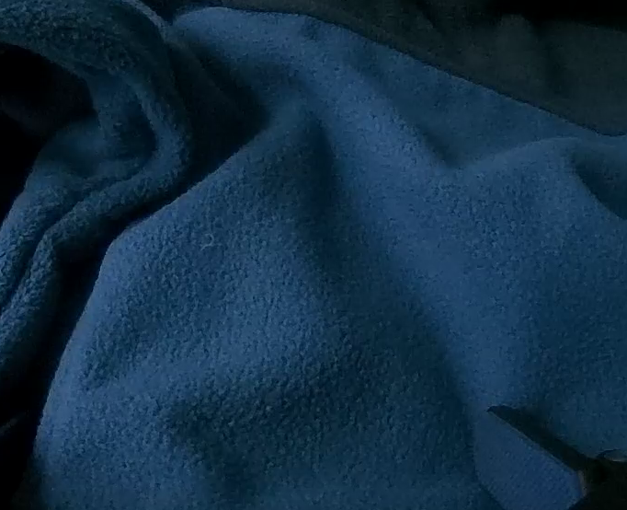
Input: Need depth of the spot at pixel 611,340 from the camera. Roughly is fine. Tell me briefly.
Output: About 147 mm.
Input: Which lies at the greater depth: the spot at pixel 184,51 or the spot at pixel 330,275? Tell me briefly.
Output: The spot at pixel 184,51, by depth.
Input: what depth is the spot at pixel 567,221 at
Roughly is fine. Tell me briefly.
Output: Looks like 154 mm.
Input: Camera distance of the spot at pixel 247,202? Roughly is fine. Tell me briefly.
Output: The depth is 158 mm.
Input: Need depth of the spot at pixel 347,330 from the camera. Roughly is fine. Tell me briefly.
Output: The depth is 143 mm.
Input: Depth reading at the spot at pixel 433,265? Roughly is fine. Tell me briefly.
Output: 163 mm, roughly.
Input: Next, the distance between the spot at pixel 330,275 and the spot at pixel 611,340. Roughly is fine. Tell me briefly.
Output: That's roughly 67 mm.
